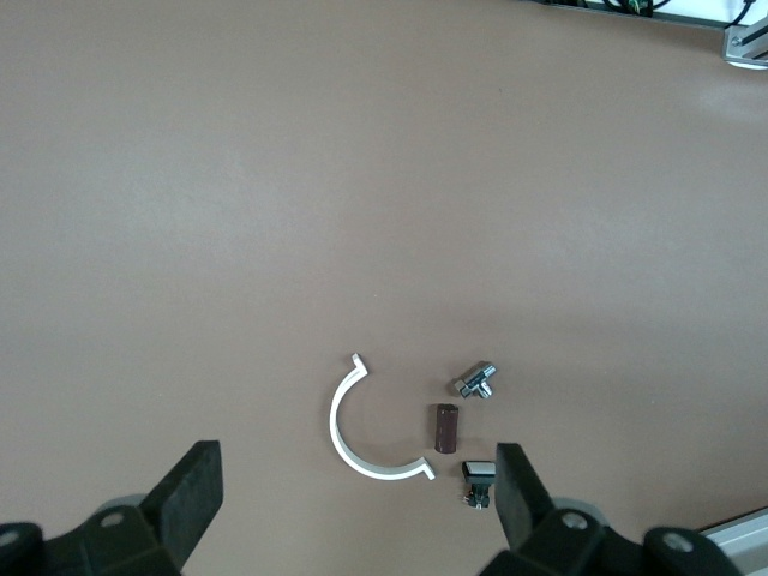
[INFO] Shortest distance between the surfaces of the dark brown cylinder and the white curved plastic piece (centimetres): 2
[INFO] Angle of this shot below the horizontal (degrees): 85
